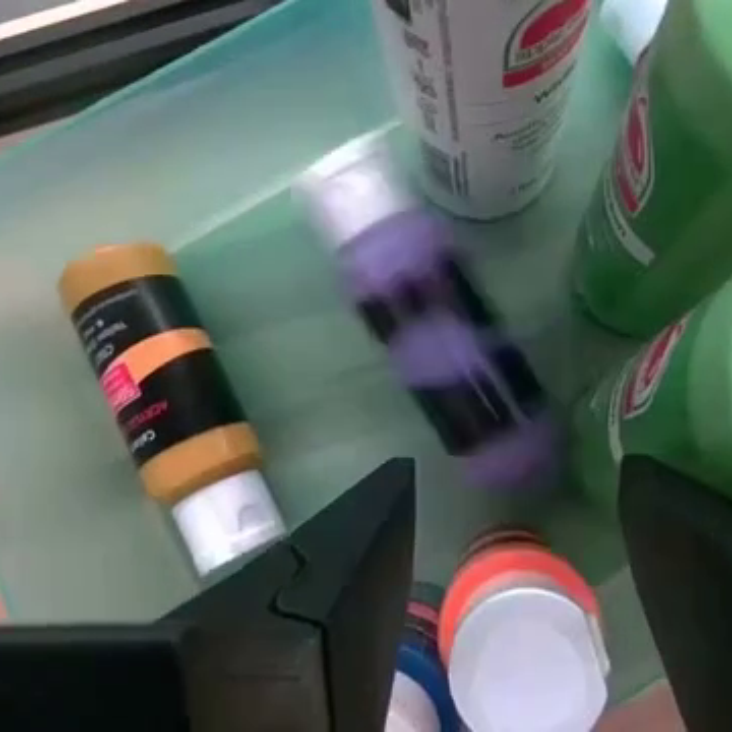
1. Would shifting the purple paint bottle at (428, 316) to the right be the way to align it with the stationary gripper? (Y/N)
Y
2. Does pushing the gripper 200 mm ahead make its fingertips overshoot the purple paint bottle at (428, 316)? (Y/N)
Y
